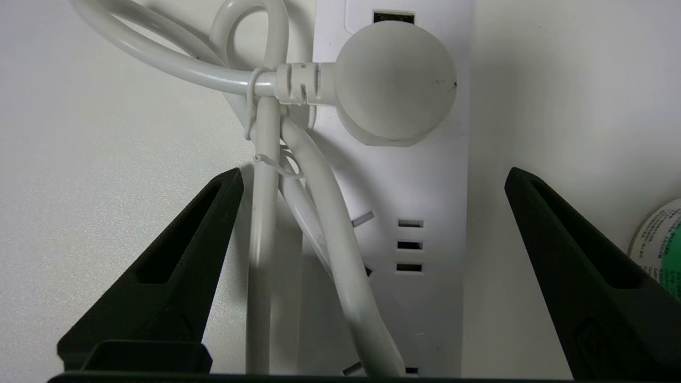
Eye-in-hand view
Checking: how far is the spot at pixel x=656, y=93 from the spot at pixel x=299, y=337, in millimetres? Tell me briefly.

Estimated: 177 millimeters.

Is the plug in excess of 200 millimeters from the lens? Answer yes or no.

no

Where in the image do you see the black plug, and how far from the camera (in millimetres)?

No black plug in view, so I can't say.

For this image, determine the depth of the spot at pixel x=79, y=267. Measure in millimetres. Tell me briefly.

About 127 millimeters.

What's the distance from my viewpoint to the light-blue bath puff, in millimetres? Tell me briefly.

No light-blue bath puff in view, so I can't say.

